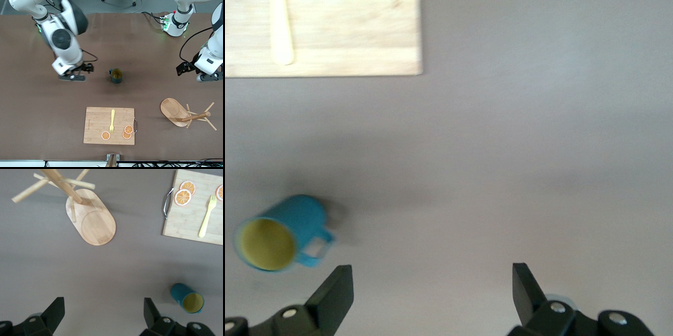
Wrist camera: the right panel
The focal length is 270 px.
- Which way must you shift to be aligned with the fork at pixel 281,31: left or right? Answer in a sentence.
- The answer is left.
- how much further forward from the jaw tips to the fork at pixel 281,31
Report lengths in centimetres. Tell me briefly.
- 23 centimetres along the approach axis.
